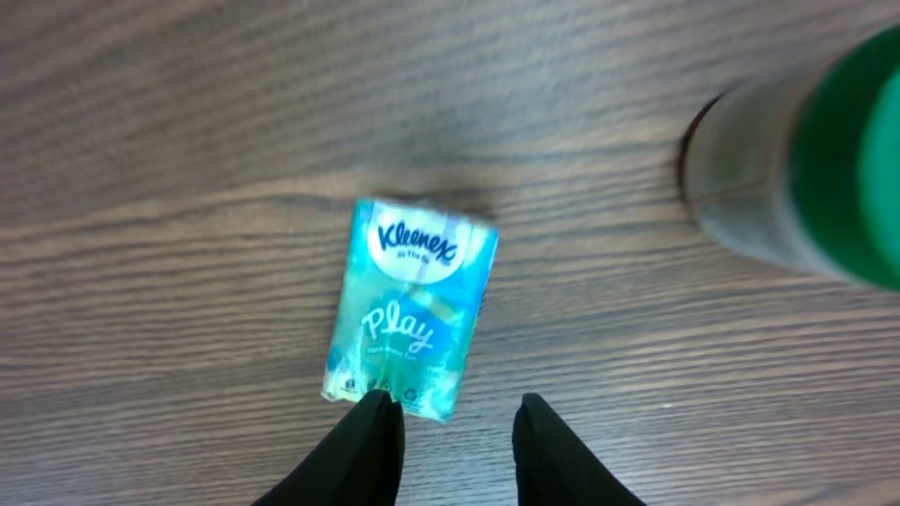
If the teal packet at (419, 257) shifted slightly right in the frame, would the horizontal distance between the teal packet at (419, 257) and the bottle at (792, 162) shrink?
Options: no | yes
yes
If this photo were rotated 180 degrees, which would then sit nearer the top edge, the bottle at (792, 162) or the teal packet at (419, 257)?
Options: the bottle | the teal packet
the teal packet
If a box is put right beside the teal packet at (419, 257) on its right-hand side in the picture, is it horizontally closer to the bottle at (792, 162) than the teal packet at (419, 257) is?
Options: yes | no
yes
